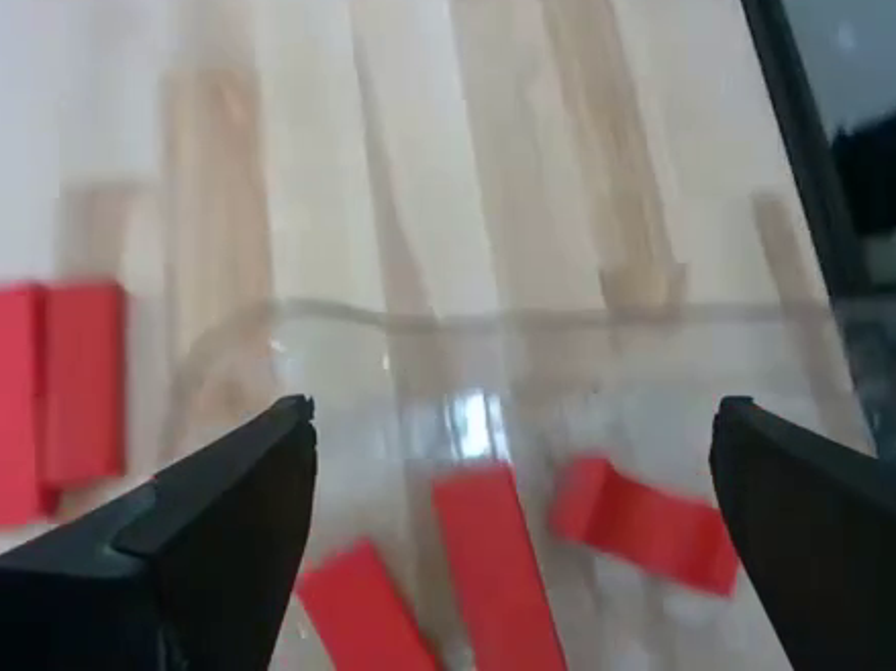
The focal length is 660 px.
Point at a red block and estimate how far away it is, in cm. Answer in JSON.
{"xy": [476, 500], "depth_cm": 23.8}
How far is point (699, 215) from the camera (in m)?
0.287
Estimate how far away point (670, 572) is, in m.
0.230
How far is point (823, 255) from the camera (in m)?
0.285
